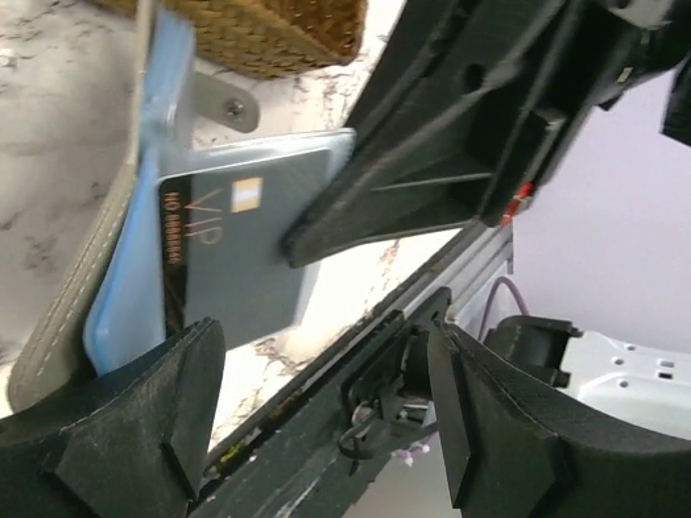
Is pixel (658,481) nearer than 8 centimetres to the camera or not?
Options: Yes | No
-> Yes
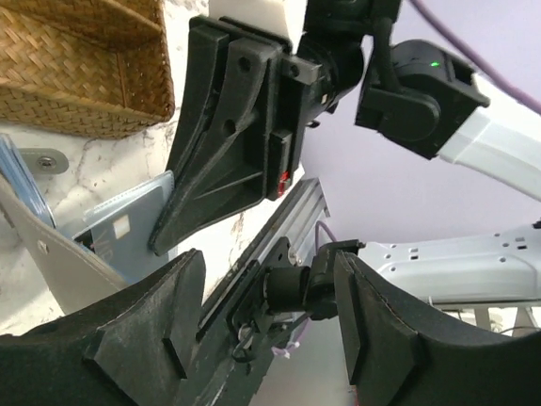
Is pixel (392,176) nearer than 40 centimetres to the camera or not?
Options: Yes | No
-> No
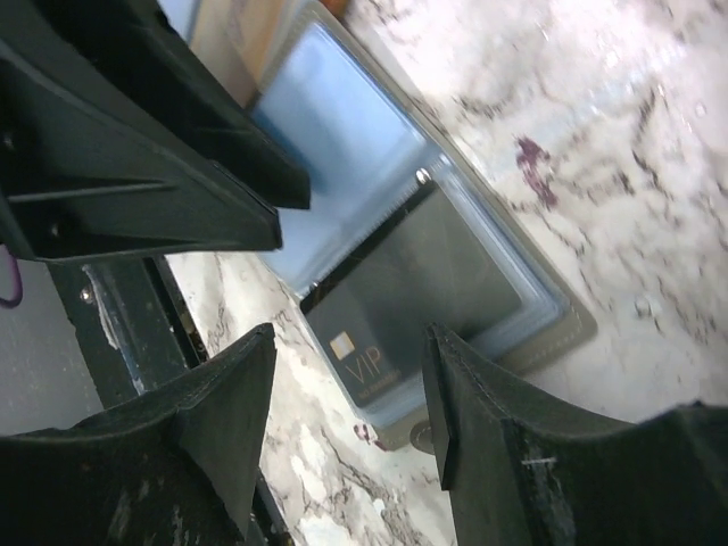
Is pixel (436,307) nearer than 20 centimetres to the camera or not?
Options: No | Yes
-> Yes
